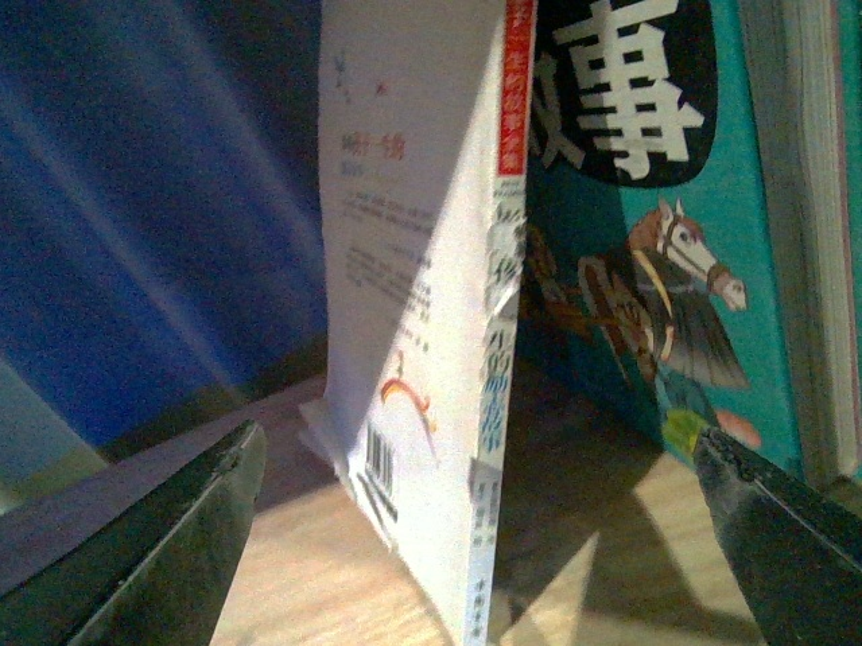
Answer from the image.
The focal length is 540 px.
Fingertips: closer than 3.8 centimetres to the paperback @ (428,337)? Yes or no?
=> no
